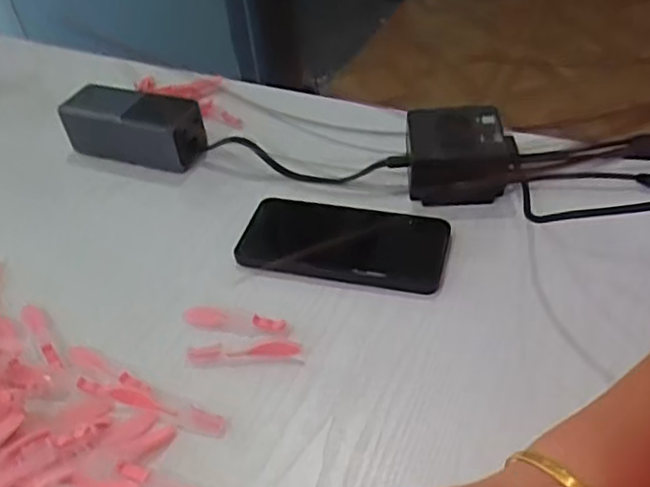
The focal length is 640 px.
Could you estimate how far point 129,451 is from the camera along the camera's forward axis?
38.3 cm

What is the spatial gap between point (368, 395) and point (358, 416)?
15mm

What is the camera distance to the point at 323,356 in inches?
16.81

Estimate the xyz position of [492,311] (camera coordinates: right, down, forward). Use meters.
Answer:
(0.116, 0.047, 0.443)

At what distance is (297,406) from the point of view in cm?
40.2

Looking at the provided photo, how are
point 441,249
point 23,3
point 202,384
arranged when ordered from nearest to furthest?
point 202,384 → point 441,249 → point 23,3

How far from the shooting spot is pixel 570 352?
1.359 feet

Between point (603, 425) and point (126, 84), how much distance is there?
0.586 m

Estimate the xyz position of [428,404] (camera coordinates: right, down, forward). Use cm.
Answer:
(6.3, 9.9, 39.2)

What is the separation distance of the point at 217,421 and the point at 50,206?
281 mm

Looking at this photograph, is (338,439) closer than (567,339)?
Yes

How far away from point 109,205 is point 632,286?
1.381ft

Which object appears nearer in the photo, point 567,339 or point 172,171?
point 567,339

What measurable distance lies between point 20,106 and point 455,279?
0.510 metres

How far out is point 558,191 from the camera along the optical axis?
54.0 cm

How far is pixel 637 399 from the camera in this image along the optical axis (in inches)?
12.32

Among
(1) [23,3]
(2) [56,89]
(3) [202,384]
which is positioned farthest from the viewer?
(1) [23,3]

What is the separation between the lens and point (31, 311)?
0.467 metres

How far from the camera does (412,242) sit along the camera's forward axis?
501mm

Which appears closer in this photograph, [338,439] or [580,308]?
[338,439]

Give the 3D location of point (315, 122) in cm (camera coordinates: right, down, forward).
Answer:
(-1.1, -13.7, 72.7)

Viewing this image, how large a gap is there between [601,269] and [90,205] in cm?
41.8

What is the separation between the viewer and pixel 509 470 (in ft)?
1.002
